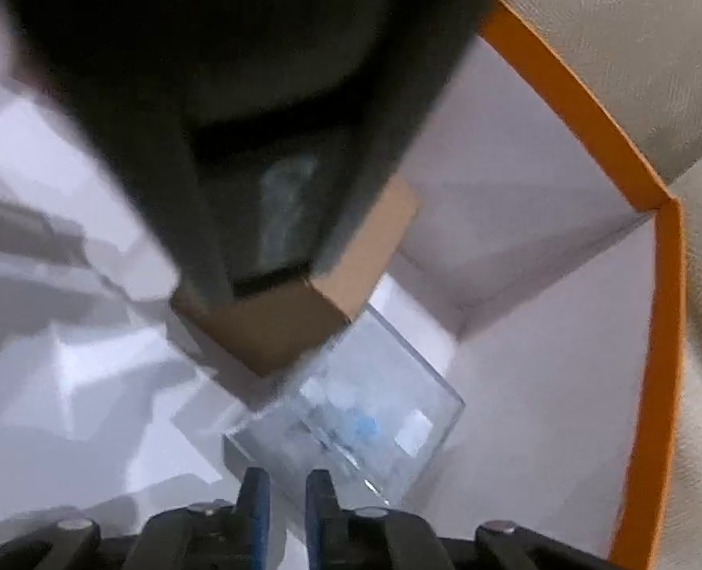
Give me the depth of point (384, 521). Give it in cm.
9.1 centimetres
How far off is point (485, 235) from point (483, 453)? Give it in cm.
9.2 centimetres
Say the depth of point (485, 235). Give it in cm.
24.1 centimetres
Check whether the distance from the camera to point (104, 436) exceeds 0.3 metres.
no
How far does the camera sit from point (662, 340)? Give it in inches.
6.5 inches
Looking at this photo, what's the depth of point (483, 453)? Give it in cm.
19.3 centimetres
